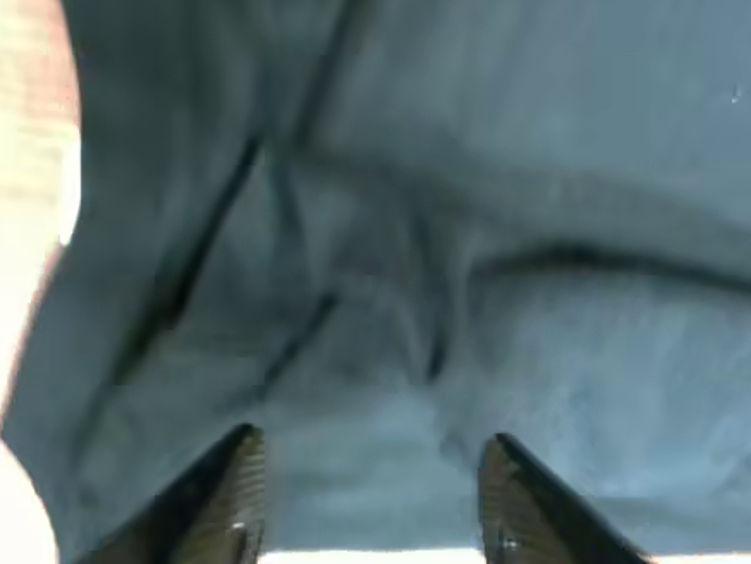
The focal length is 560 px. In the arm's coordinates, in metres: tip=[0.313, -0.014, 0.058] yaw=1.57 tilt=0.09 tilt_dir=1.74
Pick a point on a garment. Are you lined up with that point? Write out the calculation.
Garment: at (502, 193)
Spot straight below the gripper: (354, 281)
Gap right in the image ≈ 0.039 m
Gap up in the image ≈ 0.024 m
Image right, in the arm's axes = (cos(yaw), sin(yaw)) = (cos(1.57), sin(1.57)) = (0.001, 1.000)
Image up, in the arm's axes = (-sin(yaw), cos(yaw)) = (-1.000, 0.001)
Move = gap right × image right + gap up × image up = 0.039 × (0.001, 1.000) + 0.024 × (-1.000, 0.001) = (-0.024, 0.039) m
Goal = tip + move = (0.313, -0.014) + (-0.024, 0.039) = (0.289, 0.025) m
Length of the move = √((-0.024)² + 0.039²) = 0.046 m
Lined up (within 0.02 m)? 0.046 ≥ 0.02, so no
